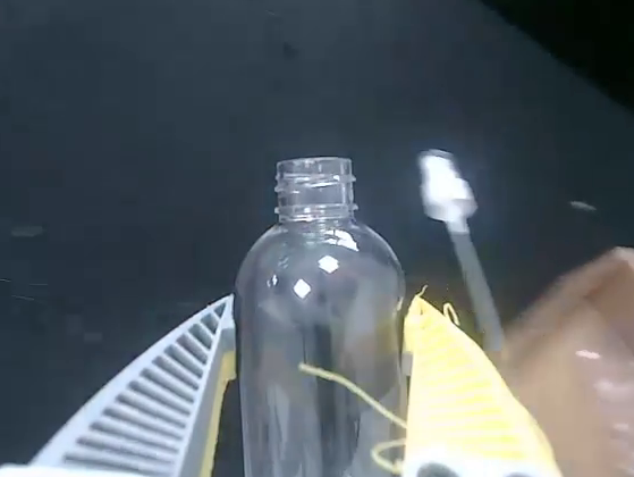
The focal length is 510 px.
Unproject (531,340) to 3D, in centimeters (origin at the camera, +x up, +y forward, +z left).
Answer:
(-5.8, 29.9, -12.2)

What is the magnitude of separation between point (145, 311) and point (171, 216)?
0.06 m

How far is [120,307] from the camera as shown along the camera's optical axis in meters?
0.28

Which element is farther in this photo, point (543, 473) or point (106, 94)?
point (106, 94)

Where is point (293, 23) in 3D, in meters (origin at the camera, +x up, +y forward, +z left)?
(0.148, 0.354, 0.016)

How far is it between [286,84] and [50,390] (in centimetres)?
22.6

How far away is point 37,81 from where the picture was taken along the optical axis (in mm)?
322

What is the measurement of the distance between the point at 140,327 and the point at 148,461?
0.21 meters

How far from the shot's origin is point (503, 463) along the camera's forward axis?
0.255ft

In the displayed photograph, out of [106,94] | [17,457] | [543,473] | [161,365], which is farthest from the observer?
[106,94]

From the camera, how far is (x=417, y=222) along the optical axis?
1.038 ft

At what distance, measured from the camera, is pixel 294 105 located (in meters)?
0.33

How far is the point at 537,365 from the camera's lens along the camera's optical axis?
0.969 feet

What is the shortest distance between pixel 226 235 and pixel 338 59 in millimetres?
144

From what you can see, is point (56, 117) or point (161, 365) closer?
point (161, 365)

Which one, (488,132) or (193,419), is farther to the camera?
(488,132)

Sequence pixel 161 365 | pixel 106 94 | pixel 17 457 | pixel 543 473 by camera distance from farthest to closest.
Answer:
pixel 106 94 > pixel 17 457 > pixel 161 365 > pixel 543 473

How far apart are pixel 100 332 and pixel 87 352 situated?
1.2 cm

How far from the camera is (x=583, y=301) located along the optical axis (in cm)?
30.9

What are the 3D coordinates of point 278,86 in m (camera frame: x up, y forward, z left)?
(0.099, 0.337, 0.025)

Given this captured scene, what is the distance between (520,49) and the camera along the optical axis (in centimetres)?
36.5

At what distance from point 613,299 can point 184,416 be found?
0.920 ft

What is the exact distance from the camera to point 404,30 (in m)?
0.36
